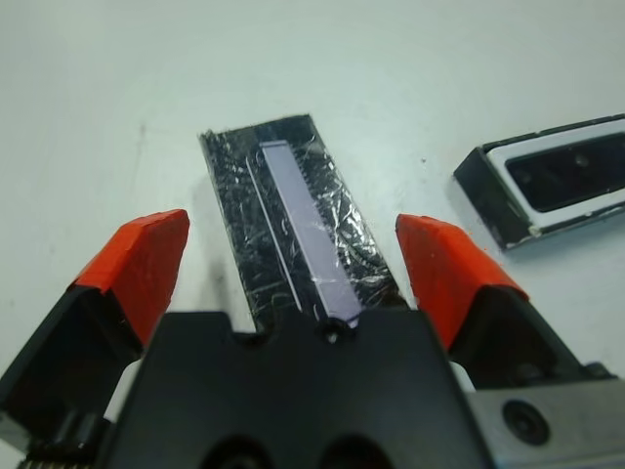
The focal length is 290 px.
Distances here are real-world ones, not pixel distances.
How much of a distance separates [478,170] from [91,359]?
0.591 feet

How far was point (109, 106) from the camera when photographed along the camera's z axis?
0.562ft

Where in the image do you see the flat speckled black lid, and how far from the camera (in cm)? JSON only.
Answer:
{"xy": [293, 221], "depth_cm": 12.5}

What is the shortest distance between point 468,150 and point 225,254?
15.3 cm

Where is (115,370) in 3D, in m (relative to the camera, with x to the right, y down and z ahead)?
(-0.048, 0.033, 0.079)

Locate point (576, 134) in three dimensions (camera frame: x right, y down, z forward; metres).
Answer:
(0.158, -0.063, 0.159)

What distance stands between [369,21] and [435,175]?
138mm

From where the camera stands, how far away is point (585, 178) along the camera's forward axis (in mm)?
150

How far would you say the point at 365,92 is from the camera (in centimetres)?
18.8

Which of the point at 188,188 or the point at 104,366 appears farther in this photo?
the point at 188,188

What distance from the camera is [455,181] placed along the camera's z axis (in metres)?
0.17

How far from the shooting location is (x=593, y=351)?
0.14 m

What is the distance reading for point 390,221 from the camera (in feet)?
0.50

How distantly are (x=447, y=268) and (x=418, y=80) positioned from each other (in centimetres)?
16.3

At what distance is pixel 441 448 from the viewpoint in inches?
1.59

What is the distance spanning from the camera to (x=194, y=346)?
0.05 meters

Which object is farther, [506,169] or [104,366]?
[506,169]
